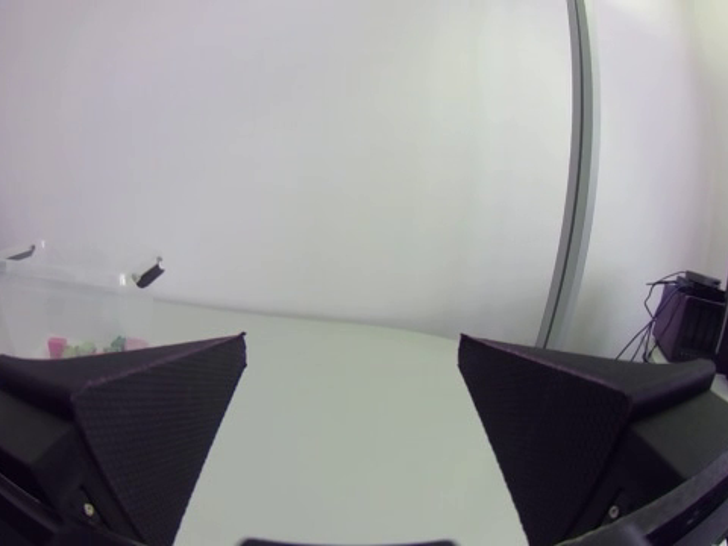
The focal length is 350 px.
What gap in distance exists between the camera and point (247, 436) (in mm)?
371

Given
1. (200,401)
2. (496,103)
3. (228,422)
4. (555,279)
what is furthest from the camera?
(496,103)

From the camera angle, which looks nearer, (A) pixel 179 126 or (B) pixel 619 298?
(A) pixel 179 126

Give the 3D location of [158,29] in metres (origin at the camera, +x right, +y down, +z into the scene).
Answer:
(-0.526, -0.617, 0.600)

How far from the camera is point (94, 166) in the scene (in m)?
0.657

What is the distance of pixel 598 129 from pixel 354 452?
749 mm

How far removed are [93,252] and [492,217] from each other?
106.2cm

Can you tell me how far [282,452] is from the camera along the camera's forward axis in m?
0.355

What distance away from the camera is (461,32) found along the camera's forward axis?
720mm

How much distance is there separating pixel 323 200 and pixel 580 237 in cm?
57.4

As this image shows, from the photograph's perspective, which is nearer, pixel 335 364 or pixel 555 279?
pixel 335 364

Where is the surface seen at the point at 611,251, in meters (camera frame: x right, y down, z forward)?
(0.855, -0.064, 0.965)

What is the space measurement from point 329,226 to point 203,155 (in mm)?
345

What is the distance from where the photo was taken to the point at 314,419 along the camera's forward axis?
432 mm

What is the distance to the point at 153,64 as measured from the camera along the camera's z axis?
0.624m

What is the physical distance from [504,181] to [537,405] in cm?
87.6

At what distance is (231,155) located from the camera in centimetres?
71.8

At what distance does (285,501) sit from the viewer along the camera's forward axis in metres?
0.283

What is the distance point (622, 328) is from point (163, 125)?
5.387 ft

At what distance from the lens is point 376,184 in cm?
78.4

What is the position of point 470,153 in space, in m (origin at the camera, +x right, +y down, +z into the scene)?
(0.270, -0.296, 0.800)

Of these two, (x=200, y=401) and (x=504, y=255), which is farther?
(x=504, y=255)

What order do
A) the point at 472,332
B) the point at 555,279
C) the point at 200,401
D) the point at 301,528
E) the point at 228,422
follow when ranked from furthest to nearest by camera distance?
the point at 472,332 → the point at 555,279 → the point at 228,422 → the point at 301,528 → the point at 200,401
